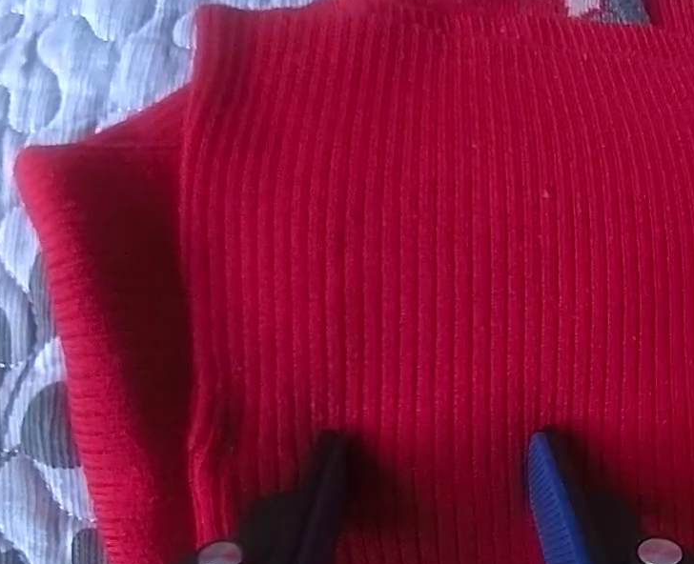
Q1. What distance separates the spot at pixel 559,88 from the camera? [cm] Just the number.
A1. 13.2

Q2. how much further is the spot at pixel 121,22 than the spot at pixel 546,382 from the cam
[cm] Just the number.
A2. 4.8

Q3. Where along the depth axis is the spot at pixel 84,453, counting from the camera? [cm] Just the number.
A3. 11.4

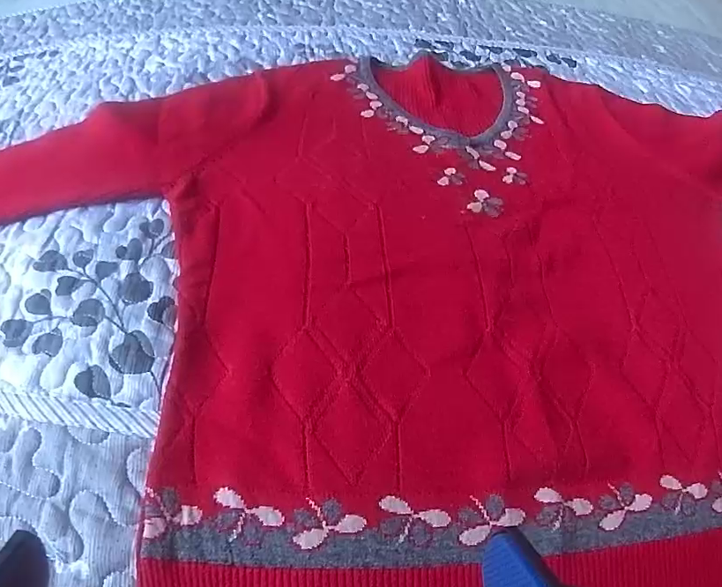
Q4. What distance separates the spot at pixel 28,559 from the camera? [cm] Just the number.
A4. 8.6

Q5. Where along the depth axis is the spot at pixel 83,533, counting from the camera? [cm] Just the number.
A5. 21.5

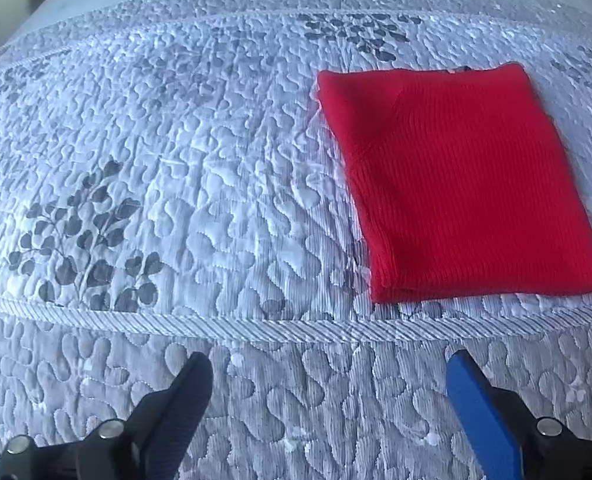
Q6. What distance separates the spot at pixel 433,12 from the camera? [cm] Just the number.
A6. 47.1

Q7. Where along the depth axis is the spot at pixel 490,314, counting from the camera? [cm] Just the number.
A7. 24.2

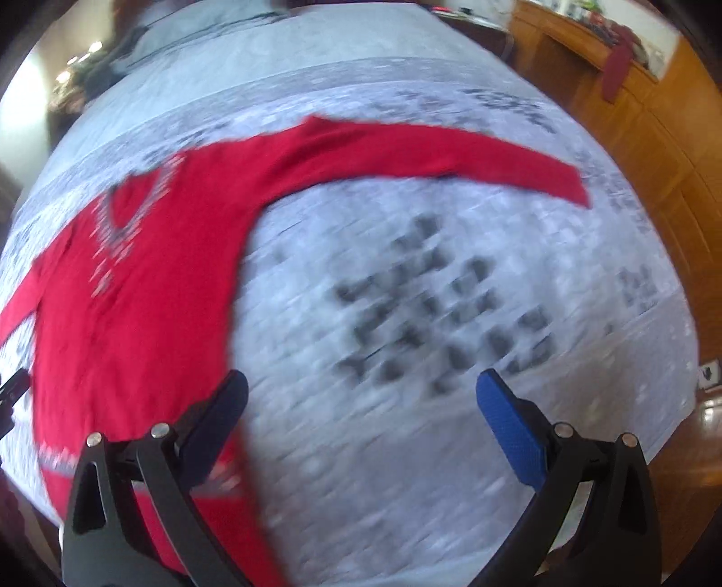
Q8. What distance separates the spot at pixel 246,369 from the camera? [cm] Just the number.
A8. 20.1

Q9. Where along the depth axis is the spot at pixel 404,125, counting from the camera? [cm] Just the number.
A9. 31.7

